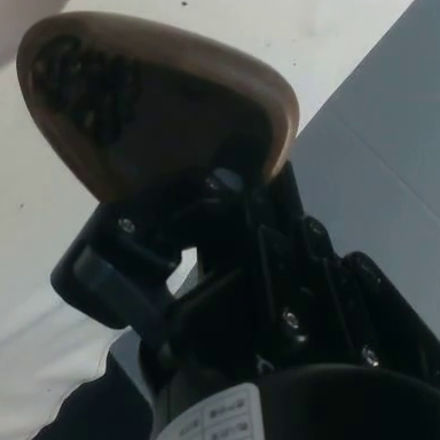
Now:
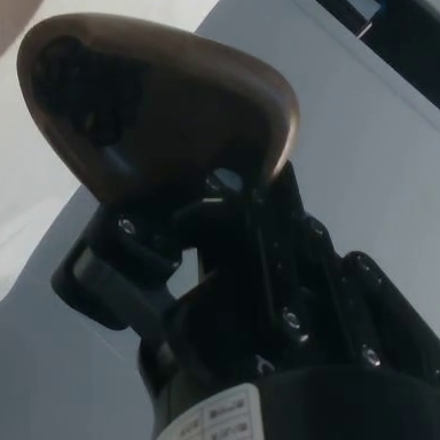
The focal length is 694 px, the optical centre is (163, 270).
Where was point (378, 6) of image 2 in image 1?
out of view
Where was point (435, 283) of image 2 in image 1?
out of view
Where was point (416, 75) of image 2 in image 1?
out of view
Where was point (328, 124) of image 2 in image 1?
out of view
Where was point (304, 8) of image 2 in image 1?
out of view
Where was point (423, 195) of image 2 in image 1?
out of view
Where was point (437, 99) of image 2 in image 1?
out of view
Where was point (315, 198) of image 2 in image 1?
out of view
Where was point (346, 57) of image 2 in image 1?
out of view
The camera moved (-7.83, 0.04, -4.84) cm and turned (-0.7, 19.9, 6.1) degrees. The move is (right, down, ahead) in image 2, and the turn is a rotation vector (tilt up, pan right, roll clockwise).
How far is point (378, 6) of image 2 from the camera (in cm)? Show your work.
Match in image 1: out of view, so can't triangulate
Depth ≈ 130.4 cm
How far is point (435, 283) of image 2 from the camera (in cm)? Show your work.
Match in image 1: out of view, so can't triangulate
Depth ≈ 130.4 cm
